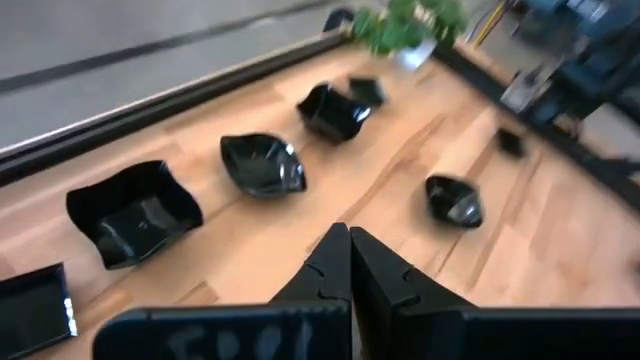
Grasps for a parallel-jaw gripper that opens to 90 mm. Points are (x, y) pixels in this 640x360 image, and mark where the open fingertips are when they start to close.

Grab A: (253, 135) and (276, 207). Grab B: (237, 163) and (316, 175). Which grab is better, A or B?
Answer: A

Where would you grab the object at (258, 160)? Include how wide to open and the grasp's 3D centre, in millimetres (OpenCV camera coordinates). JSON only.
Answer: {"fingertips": [[213, 160], [297, 152]], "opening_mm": 90, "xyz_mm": [-69, -28, 342]}

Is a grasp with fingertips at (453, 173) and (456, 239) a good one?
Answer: Yes

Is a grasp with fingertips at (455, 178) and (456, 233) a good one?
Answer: Yes

